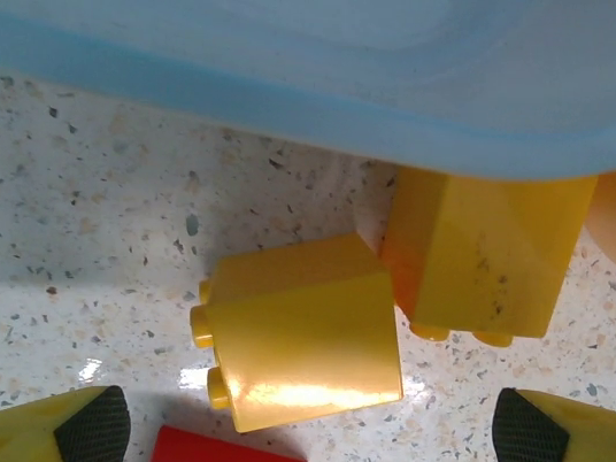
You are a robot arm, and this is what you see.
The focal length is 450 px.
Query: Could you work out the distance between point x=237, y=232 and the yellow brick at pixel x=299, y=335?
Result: 0.037 metres
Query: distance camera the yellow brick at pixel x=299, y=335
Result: 0.092 metres
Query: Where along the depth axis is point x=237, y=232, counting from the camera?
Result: 0.117 metres
